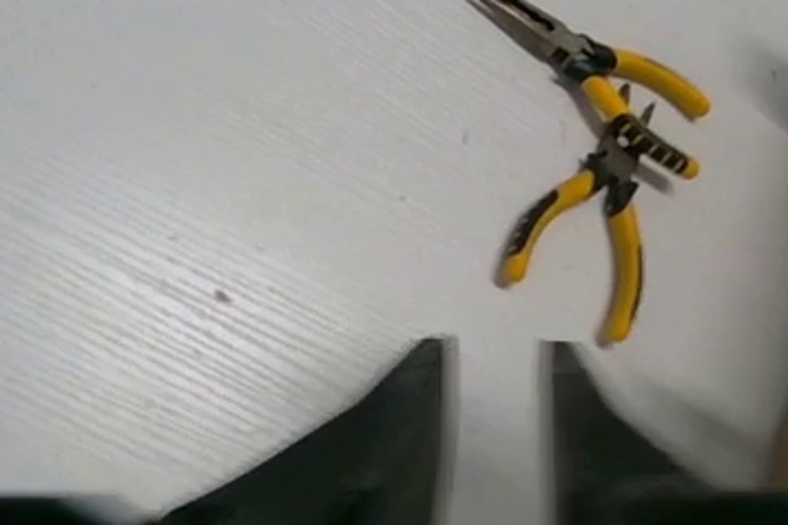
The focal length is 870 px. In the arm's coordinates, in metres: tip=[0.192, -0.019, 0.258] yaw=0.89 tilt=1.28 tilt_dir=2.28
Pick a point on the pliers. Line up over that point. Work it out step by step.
Pliers: pixel (578, 58)
Spot straight below the gripper: (186, 478)
Gap right in the picture ≈ 0.178 m
Gap up in the picture ≈ 0.243 m
Picture right, in the arm's axes = (cos(yaw), sin(yaw)) = (cos(0.89), sin(0.89)) = (0.629, 0.777)
Picture up, in the arm's axes = (-sin(yaw), cos(yaw)) = (-0.777, 0.629)
Move = gap right × picture right + gap up × picture up = 0.178 × (0.629, 0.777) + 0.243 × (-0.777, 0.629) = (-0.077, 0.291) m
Goal = tip + move = (0.192, -0.019) + (-0.077, 0.291) = (0.115, 0.272) m
Length of the move = √((-0.077)² + 0.291²) = 0.301 m
Already lined up (within 0.02 m)? 0.301 ≥ 0.02, so no
